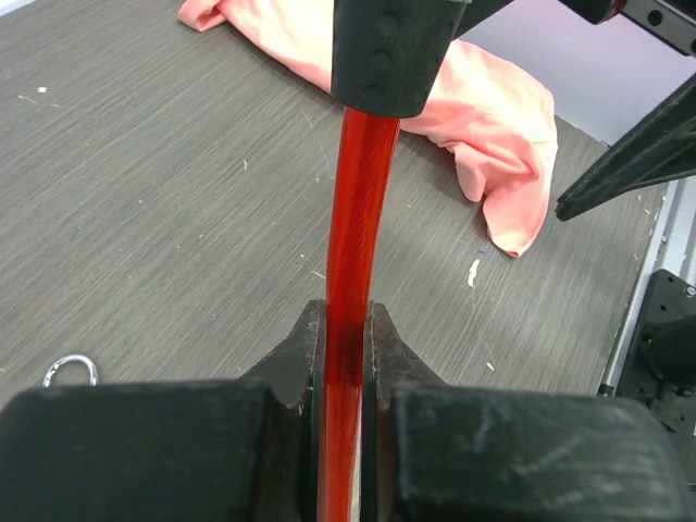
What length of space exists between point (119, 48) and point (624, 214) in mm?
597

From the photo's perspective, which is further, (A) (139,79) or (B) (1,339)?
(A) (139,79)

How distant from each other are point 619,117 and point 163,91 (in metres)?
0.573

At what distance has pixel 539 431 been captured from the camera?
3.2 cm

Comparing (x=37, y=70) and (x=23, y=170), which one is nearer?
(x=23, y=170)

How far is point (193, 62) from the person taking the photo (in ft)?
1.527

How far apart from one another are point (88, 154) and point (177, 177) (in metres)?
0.084

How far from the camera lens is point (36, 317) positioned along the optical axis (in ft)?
1.060

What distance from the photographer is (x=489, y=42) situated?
0.582 metres

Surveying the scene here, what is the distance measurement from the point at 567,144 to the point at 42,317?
0.577 metres

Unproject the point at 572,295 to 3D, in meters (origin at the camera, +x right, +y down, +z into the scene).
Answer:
(0.227, 0.033, 0.428)

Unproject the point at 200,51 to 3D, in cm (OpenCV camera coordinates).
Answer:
(-16.6, -23.7, 47.5)

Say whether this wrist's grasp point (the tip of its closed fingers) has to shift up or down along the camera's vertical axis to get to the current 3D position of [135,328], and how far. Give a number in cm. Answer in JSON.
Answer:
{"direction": "down", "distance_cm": 3.5}

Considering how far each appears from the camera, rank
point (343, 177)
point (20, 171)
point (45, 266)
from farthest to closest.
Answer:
point (20, 171), point (45, 266), point (343, 177)

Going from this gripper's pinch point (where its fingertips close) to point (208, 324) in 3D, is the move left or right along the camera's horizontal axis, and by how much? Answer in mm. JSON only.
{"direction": "left", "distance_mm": 112}

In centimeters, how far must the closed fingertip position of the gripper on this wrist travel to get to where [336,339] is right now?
2.9

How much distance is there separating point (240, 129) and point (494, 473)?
1.480 feet

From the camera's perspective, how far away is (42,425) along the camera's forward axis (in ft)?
0.106

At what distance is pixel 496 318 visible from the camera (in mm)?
400

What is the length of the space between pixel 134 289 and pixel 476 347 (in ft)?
0.977

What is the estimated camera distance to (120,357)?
12.70 inches

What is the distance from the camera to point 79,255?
13.79 inches

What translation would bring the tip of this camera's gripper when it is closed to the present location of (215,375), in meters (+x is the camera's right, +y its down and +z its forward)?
(-0.101, 0.071, 0.180)

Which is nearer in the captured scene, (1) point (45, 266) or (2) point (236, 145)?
(1) point (45, 266)

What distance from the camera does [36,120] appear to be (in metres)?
0.397

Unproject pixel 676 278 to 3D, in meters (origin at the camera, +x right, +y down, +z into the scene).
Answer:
(0.351, 0.017, 0.450)

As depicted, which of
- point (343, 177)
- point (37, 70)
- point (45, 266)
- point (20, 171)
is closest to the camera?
point (343, 177)
